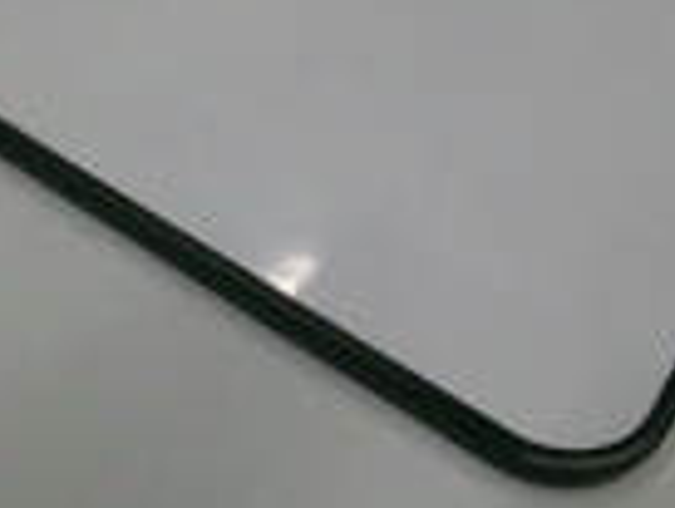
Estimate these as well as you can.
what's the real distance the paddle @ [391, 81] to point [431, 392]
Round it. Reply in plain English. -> The distance from the paddle @ [391, 81] to point [431, 392] is 7 cm.
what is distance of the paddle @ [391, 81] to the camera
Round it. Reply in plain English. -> The estimated depth of the paddle @ [391, 81] from the camera is 20 cm.
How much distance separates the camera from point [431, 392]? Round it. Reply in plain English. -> Point [431, 392] appears at a camera distance of 16 cm.
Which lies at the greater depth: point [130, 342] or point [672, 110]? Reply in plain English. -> Looking at point [130, 342] and point [672, 110], the one further back is point [672, 110].
